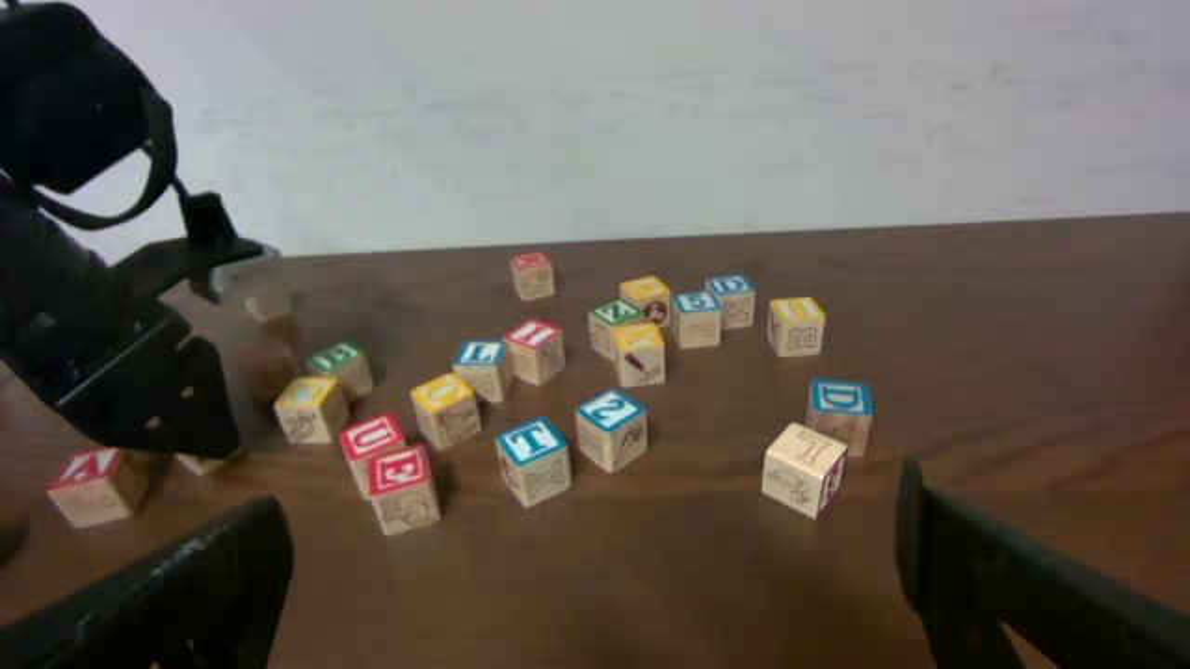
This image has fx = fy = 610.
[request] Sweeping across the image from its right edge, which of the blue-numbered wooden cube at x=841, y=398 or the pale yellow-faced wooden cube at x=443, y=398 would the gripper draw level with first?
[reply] the blue-numbered wooden cube
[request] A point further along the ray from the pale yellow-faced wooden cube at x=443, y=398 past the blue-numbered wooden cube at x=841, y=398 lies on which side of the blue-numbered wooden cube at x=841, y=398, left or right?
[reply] right
